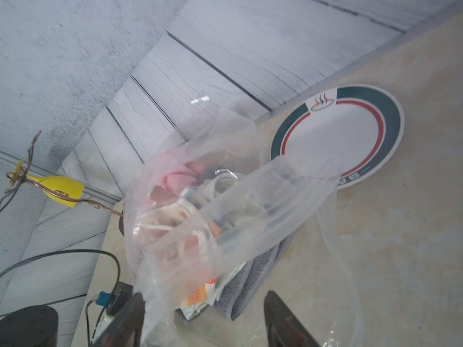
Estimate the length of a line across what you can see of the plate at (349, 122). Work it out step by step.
Real size ≈ 15.9 cm
Edge pixels: (295, 110), (393, 152)
Size in the image = √((393 - 295)² + (152 - 110)²) = 107 px
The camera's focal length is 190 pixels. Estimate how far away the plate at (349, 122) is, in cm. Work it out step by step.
Depth = focal length × real size / size in the image = 190 × 15.9 / 107 = 28.2 cm
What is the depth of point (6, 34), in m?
0.37
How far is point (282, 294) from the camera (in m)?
0.27
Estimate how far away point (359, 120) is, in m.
0.28
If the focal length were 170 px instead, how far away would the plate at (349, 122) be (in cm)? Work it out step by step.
Depth = focal length × real size / size in the image = 170 × 15.9 / 107 = 25.3 cm
